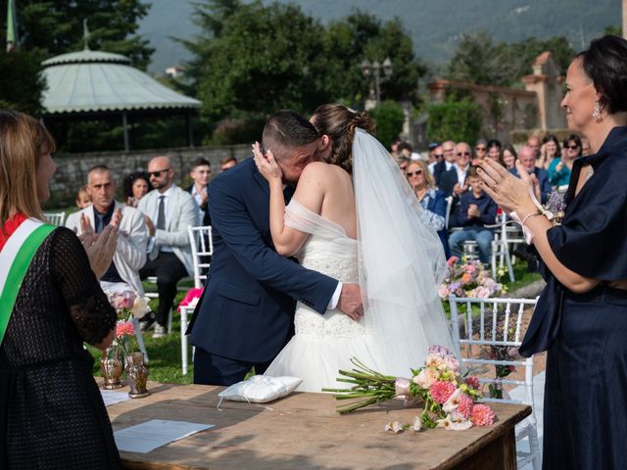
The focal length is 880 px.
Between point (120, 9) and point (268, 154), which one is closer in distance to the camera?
point (268, 154)

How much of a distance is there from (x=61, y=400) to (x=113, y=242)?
663 millimetres

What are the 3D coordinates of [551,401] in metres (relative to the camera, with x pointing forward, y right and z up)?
(3.18, 0.86, -0.61)

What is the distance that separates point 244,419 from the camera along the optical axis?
124 inches

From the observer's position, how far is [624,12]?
10891 millimetres

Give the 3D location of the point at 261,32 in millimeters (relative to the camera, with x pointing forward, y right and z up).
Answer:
(40312, -2409, 9299)

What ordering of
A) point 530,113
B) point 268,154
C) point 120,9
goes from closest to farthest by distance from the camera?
point 268,154 < point 530,113 < point 120,9

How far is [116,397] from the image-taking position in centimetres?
371

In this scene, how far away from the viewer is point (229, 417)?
3209 mm

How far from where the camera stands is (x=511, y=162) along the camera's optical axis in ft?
40.8

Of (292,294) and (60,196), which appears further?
(60,196)

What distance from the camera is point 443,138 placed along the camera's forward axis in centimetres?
3422

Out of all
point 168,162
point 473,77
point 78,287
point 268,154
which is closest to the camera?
point 78,287

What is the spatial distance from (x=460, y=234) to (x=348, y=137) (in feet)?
25.3

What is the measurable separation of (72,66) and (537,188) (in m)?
34.8

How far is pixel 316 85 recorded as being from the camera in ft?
130

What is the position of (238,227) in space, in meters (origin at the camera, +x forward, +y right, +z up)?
(4.03, -0.34, 0.03)

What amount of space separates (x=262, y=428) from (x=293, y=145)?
1395mm

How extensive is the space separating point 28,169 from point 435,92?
36.3m

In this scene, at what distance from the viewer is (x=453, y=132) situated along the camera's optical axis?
33.8 m

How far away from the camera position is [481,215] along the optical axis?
37.3 ft

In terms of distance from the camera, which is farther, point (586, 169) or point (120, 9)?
point (120, 9)

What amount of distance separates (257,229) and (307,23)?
128 ft
